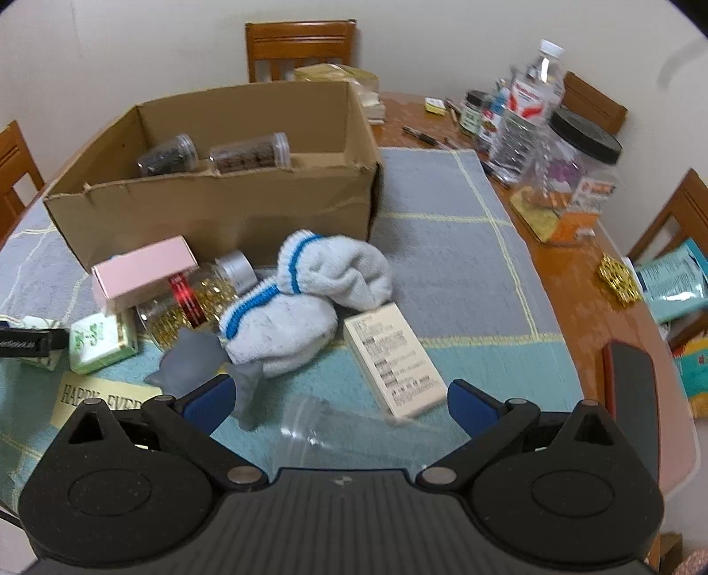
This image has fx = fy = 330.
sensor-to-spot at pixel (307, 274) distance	8.5 inches
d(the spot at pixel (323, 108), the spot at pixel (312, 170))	8.6 inches
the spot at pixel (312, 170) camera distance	8.0 inches
